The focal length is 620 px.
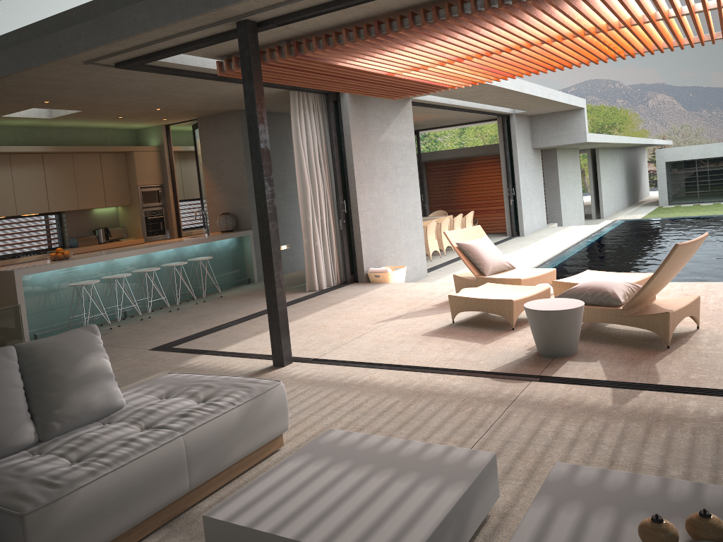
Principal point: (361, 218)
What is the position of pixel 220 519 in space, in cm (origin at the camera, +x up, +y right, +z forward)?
(-117, -55, 243)

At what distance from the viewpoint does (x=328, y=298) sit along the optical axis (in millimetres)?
8520

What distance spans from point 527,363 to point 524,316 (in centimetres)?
161

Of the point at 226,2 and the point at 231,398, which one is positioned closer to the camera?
the point at 231,398

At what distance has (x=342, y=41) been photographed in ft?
18.7

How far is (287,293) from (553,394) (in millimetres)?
5636

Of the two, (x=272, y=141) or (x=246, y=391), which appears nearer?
(x=246, y=391)

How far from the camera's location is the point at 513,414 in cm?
382

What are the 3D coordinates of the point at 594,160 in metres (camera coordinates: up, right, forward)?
(2.51, 10.09, 26.99)

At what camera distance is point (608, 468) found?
9.96ft

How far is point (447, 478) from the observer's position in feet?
8.45

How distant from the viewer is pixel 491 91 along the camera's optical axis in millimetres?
11444

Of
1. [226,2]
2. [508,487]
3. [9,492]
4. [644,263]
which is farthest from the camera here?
[644,263]

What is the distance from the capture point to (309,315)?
7548 millimetres

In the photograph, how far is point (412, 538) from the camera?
7.13 ft

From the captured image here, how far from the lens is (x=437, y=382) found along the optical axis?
179 inches

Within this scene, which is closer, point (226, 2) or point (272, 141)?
point (226, 2)

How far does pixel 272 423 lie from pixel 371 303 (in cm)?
445

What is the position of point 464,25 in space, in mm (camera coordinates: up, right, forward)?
(1677, 896, 5402)

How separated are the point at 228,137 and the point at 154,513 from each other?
848 cm

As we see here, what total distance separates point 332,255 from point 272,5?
518 cm

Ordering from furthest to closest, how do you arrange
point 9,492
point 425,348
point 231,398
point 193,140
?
point 193,140 > point 425,348 > point 231,398 > point 9,492

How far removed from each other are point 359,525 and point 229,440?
115 cm
